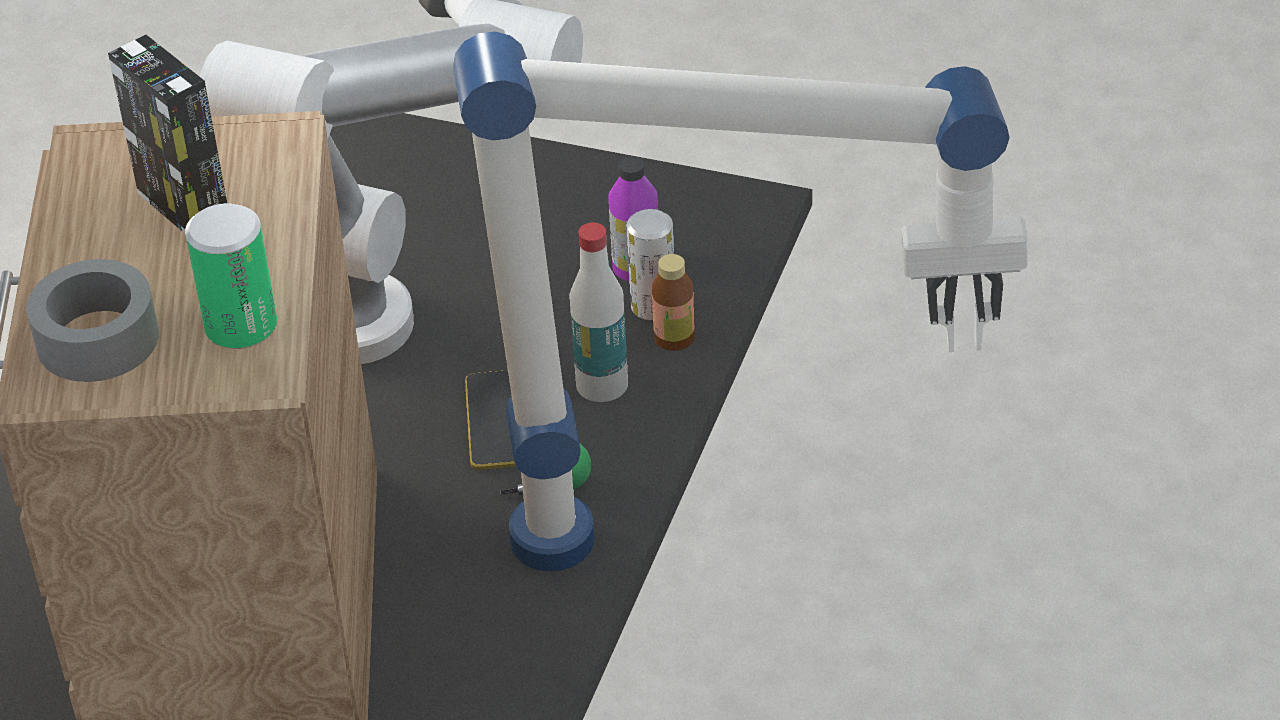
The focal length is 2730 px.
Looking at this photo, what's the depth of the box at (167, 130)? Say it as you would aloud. Two hundred forty-seven centimetres
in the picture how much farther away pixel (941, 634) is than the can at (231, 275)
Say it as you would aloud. One hundred forty-six centimetres
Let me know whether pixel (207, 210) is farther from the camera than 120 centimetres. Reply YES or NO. YES
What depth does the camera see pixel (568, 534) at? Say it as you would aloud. Two hundred ninety-one centimetres
